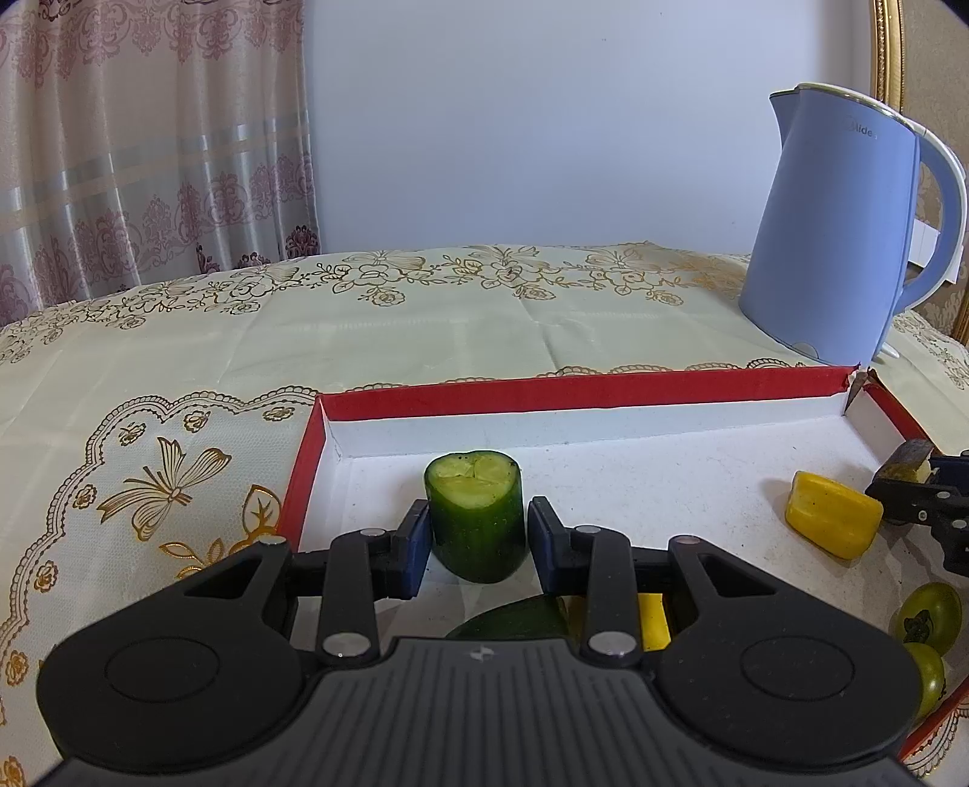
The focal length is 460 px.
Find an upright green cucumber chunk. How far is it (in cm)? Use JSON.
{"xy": [474, 522], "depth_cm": 13.3}
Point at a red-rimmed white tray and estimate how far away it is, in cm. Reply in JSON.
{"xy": [582, 391], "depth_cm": 20.2}
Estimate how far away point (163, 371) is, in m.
0.259
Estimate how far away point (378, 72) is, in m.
0.820
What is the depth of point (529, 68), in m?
0.753
